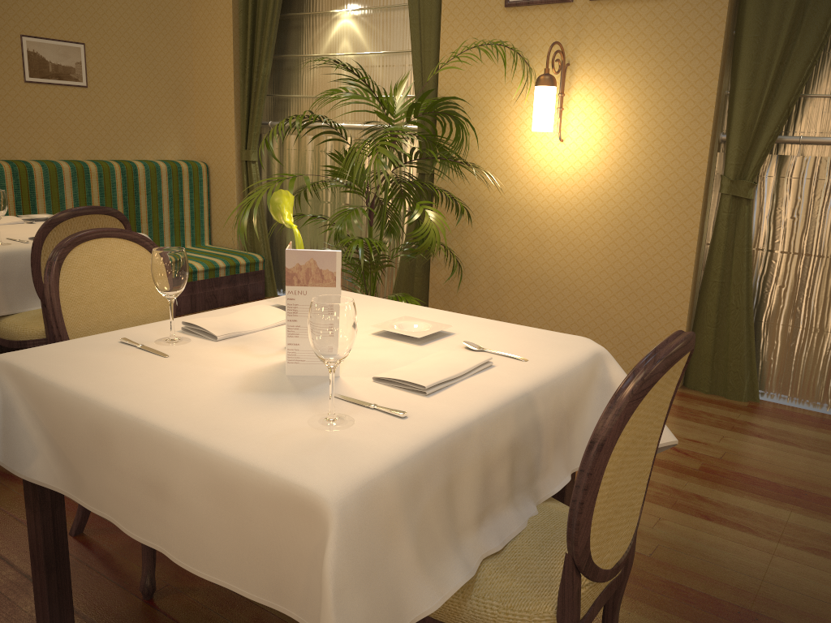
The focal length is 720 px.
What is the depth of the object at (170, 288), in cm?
173.8
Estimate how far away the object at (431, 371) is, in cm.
160.1
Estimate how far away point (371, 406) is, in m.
1.385
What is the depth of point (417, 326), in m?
1.900
